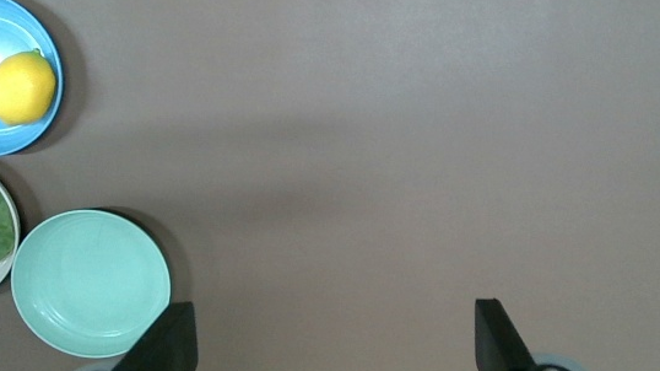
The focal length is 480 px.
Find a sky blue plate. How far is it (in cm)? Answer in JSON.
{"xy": [88, 273], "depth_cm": 61.0}
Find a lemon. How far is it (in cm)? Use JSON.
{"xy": [20, 89], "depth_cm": 52.2}
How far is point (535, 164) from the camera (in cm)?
60.5
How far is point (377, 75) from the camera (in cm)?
58.5
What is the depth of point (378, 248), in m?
0.618
